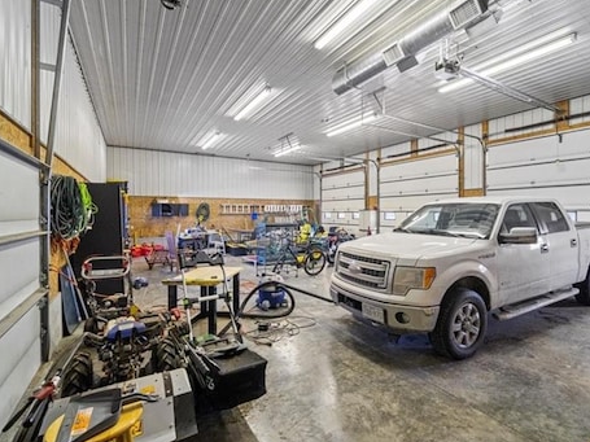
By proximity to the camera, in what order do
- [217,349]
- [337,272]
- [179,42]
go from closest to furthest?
[217,349] → [337,272] → [179,42]

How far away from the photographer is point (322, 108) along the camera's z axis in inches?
324

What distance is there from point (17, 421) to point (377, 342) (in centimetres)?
335

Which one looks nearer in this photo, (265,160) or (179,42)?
(179,42)

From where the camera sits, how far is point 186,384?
7.36 ft

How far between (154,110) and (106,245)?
5218mm

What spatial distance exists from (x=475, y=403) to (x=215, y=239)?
10.2 m

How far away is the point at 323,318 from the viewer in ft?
15.8

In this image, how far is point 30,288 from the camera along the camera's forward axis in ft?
10.3

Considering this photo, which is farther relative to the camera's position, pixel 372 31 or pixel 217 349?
pixel 372 31

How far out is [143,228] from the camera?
47.1 feet

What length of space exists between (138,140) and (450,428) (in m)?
13.8

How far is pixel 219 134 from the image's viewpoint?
37.0ft

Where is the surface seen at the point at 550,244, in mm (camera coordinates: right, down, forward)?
(3522, 312, 3891)

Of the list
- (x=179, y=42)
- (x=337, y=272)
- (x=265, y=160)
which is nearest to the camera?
(x=337, y=272)

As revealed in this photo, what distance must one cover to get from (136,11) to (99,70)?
103 inches

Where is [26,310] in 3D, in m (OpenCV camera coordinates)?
(-2.22, 0.73, 2.83)

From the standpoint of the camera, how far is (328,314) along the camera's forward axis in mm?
5001

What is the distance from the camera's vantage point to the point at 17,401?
2716 millimetres

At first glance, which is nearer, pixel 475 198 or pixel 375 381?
pixel 375 381

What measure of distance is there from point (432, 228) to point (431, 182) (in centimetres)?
769

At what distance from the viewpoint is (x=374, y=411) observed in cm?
253

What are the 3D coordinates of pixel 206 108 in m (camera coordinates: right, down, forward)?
(-2.38, -3.17, 8.56)
